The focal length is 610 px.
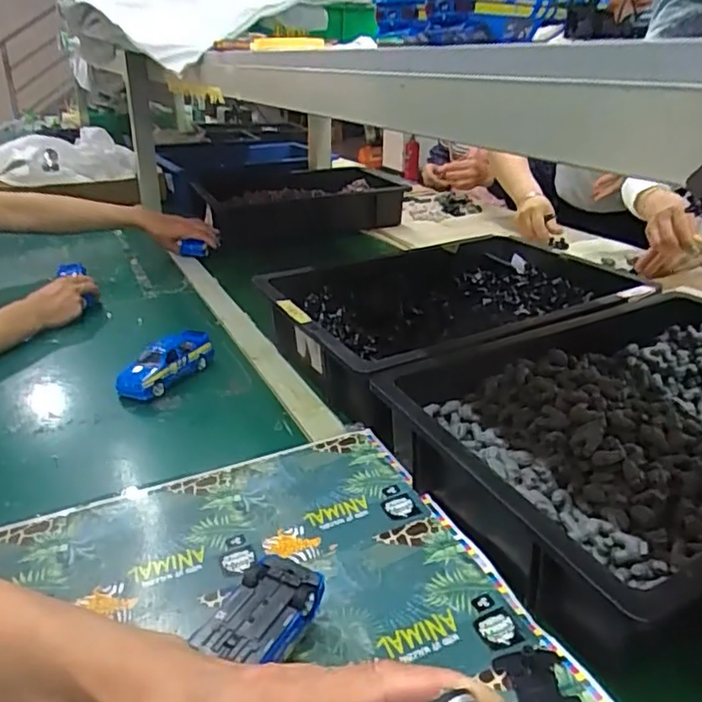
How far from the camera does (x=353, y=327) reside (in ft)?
2.576

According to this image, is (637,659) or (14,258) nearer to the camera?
(637,659)

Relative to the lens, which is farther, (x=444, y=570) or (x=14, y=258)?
(x=14, y=258)

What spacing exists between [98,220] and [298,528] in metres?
0.916

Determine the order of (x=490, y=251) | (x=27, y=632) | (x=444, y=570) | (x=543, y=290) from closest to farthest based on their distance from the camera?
(x=27, y=632) → (x=444, y=570) → (x=543, y=290) → (x=490, y=251)

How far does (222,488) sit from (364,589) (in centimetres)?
18.0

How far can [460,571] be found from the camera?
1.563 ft

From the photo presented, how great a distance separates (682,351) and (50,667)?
0.690 m

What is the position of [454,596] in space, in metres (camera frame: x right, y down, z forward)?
(0.076, 0.182, 0.455)

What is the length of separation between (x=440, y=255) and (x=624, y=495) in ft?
1.926

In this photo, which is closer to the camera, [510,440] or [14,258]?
[510,440]

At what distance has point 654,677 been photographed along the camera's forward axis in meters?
0.402

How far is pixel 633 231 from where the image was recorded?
148.2 centimetres

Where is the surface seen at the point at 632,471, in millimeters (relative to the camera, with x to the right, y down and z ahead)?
(227, 97, 495)

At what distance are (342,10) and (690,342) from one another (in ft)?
2.722

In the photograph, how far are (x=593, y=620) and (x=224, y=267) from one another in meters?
0.900

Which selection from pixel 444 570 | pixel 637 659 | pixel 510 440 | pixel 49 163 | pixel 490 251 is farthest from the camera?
pixel 49 163

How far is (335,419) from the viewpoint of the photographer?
0.678 m

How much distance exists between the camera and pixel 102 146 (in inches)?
75.21

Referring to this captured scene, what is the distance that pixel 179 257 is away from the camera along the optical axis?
1.273 metres

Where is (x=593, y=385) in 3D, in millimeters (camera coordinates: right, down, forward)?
(235, 34, 595)

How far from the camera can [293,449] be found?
0.630 meters

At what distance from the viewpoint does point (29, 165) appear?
1721 millimetres
